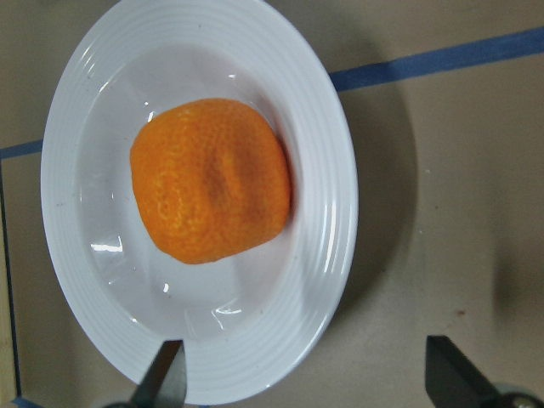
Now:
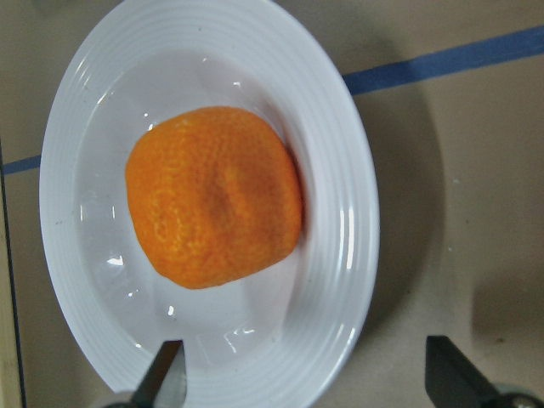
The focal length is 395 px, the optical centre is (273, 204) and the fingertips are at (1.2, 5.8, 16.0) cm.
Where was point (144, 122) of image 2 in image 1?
[145, 111]
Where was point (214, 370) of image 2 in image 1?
[207, 340]
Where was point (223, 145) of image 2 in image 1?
[222, 133]
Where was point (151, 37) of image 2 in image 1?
[153, 32]
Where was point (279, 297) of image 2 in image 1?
[267, 273]
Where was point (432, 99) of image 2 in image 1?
[408, 97]
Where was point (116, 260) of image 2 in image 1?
[114, 240]
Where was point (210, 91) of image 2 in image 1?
[208, 83]
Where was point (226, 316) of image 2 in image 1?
[219, 291]
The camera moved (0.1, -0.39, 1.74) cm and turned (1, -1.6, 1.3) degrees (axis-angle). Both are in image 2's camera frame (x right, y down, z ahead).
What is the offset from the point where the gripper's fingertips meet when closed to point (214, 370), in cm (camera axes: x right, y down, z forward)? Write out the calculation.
Match in image 1: (207, 340)
Lens distortion: small
Corrected for the turn = (207, 340) rotated by (-1, 1.6, -1.3) degrees = (221, 349)
Parallax in y = 349 - 370 = -21 px
Pixels from centre = 349 - 204 = 145 px
Depth = (focal length * move down - pixels from centre * move ahead) / parallax = (395 * (-0.39) - 145 * 1.74) / (-21) = (-154.05 - 252.3) / (-21) = -406.35 / (-21) = 19.4 cm
Right of the camera = (x - centre x) * depth / focal length = (214 - 273) * 19.4 / 395 = -2.9 cm
Down from the camera = (y - centre y) * depth / focal length = (370 - 204) * 19.4 / 395 = 8.2 cm
From the fingertips = (right, down, depth) - fingertips = (-2.9, 8.2, 19.4) - (1.2, 5.8, 16.0) = (-4.1, 2.4, 3.4) cm
Between the fingers? no
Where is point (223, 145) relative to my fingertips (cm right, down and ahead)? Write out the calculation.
Match in image 1: (222, 133)
Lens distortion: small
Corrected for the turn = (222, 133) rotated by (-1, 1.6, -1.3) degrees = (232, 141)
Parallax in x = 232 - 223 = 9 px, too small to triangulate
Estimated depth ≈ 14.3 cm
Right of the camera = (x - centre x) * depth / focal length = (223 - 273) * 14.3 / 395 = -1.8 cm
Down from the camera = (y - centre y) * depth / focal length = (145 - 204) * 14.3 / 395 = -2.1 cm
From the fingertips = (right, down, depth) - fingertips = (-1.8, -2.1, 14.3) - (1.2, 5.8, 16.0) = (-3.0, -7.9, -1.7) cm
Between the fingers? no
